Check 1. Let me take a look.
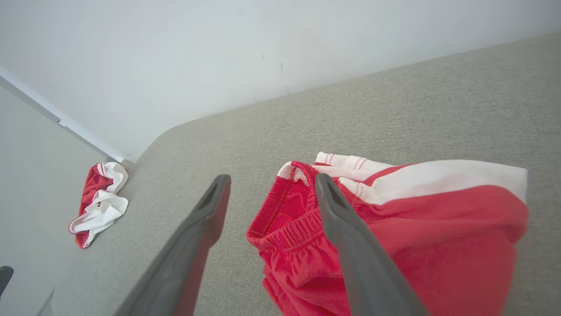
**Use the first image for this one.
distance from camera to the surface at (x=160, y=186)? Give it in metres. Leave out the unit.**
0.421

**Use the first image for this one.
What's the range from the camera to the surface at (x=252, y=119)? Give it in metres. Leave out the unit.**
0.415

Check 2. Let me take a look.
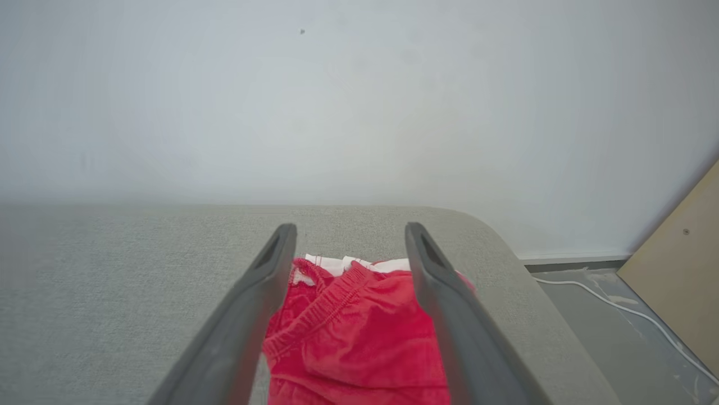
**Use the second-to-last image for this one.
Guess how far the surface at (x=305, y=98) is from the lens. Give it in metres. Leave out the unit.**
0.365

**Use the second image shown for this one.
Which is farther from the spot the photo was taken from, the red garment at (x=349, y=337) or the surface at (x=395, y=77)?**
surface at (x=395, y=77)

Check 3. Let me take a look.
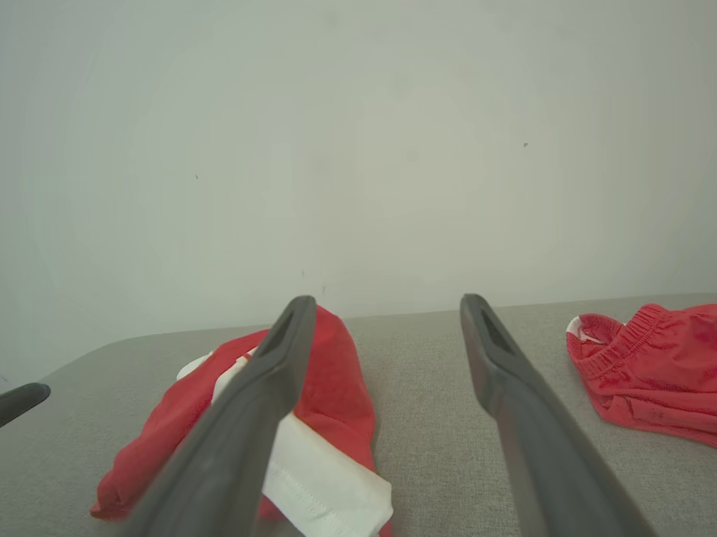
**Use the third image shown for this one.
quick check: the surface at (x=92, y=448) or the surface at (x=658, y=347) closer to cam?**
surface at (x=658, y=347)

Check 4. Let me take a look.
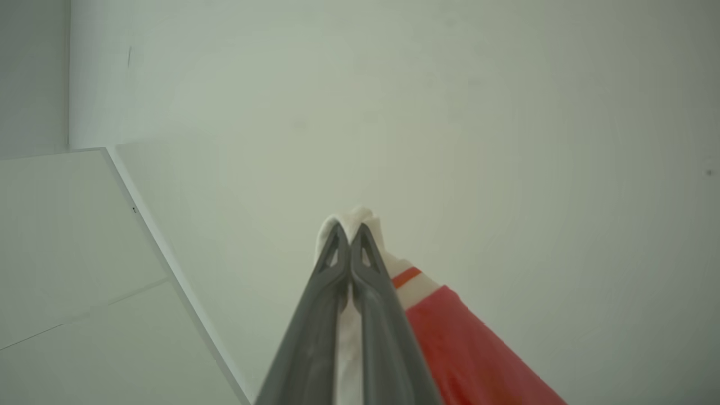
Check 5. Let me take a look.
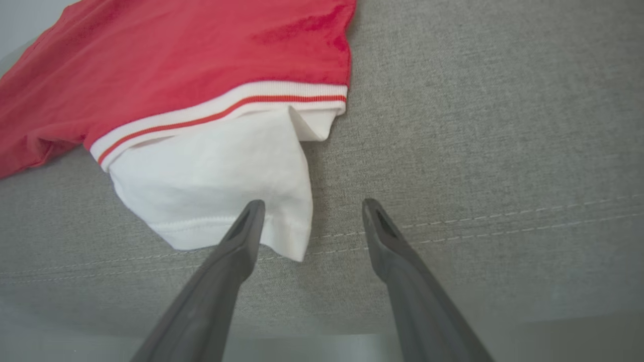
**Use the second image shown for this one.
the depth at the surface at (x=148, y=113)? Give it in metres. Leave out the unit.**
0.389

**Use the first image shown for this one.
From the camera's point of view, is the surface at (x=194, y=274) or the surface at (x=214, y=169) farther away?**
surface at (x=214, y=169)

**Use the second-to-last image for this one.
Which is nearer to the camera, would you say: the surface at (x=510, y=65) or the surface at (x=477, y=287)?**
surface at (x=510, y=65)

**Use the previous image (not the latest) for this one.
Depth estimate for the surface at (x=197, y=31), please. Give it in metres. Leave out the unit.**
0.737

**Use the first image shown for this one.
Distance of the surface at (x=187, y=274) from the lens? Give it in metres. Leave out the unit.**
0.067

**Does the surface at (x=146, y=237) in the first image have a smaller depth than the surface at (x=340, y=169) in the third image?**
yes

